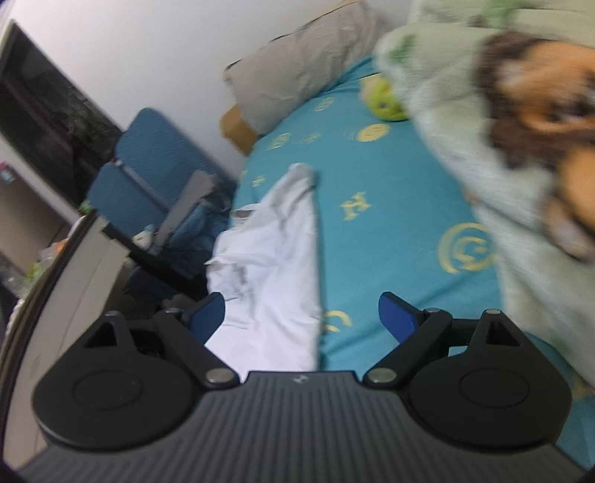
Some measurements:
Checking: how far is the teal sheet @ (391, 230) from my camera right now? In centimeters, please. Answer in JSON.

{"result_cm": 36.5}

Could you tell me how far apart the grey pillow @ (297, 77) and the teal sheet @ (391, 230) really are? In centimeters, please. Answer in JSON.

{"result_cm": 80.5}

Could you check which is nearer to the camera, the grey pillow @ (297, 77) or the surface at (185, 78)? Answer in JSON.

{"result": "grey pillow @ (297, 77)"}

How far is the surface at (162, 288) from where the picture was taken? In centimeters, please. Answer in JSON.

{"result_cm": 127.7}

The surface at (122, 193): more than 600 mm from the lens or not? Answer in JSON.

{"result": true}

